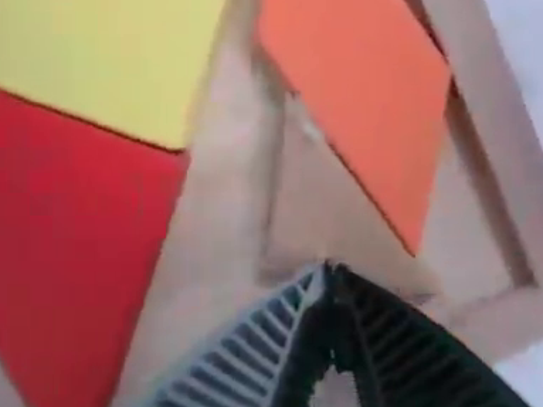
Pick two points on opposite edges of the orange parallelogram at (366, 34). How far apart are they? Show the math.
Real size ≈ 2.4 cm
Opposite edges: (287, 86), (409, 7)
Size in pixels = sqrt((409 - 287)^2 + (86 - 7)^2) = 145 px
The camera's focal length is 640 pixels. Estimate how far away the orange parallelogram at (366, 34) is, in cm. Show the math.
Depth = focal length * real size / size in pixels = 640 * 2.4 / 145 = 10.6 cm
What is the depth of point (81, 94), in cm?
10.6
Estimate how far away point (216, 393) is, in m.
0.093
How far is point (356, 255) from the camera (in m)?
0.118
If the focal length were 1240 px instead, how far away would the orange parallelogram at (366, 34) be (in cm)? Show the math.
Depth = focal length * real size / size in pixels = 1240 * 2.4 / 145 = 20.5 cm
